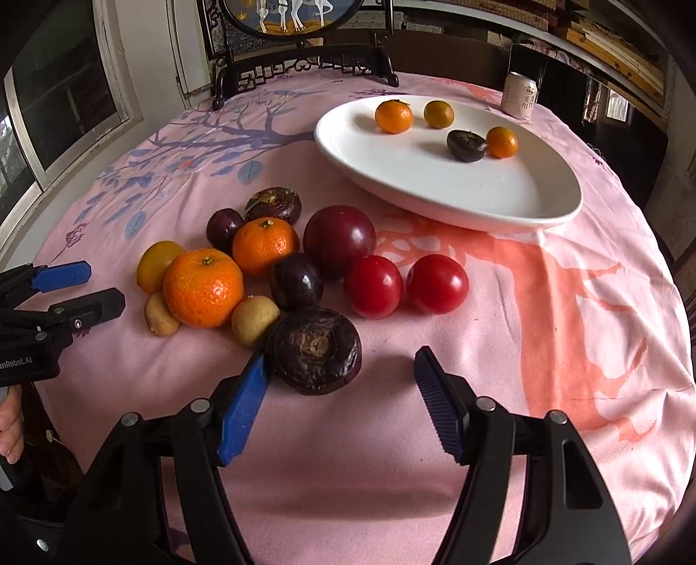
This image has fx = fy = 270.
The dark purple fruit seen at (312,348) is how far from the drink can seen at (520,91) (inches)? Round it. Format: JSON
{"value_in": 21}
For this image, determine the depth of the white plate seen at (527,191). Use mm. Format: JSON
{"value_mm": 191}
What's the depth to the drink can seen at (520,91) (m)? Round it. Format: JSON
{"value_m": 0.30}
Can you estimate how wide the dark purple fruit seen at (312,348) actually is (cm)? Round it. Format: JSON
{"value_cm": 4}
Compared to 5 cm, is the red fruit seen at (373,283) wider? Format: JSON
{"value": false}
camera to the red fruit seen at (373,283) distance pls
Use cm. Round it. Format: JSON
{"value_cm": 12}
